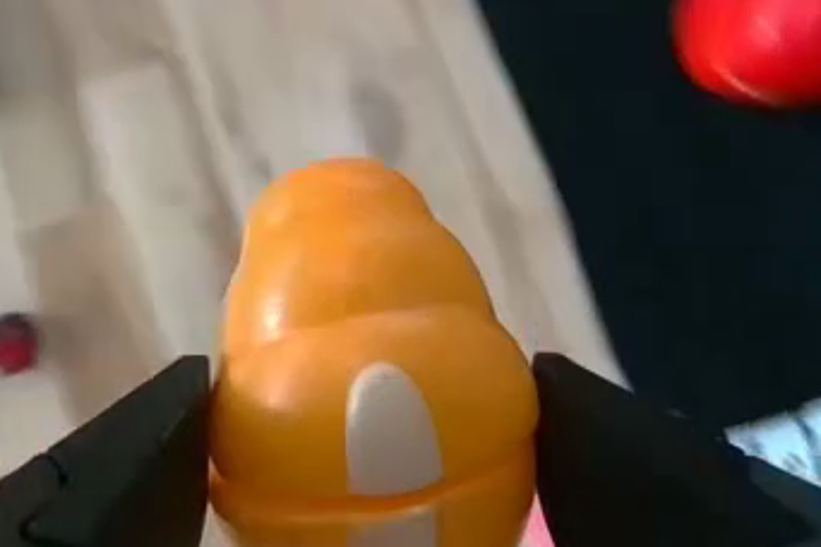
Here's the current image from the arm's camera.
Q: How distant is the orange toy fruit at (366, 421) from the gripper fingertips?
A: 25 mm
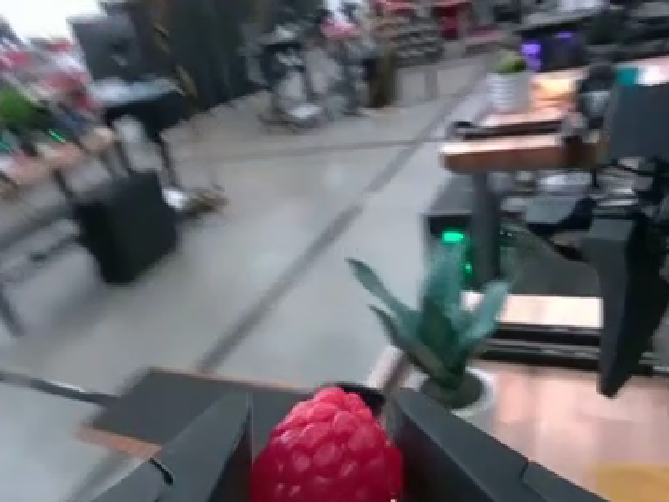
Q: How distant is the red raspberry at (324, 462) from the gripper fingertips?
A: 18 mm
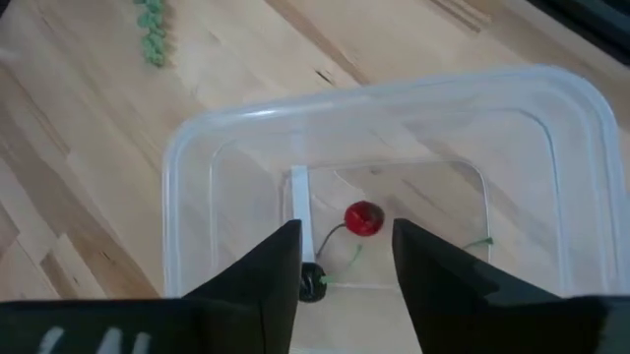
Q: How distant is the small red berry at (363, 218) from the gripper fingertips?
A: 82 mm
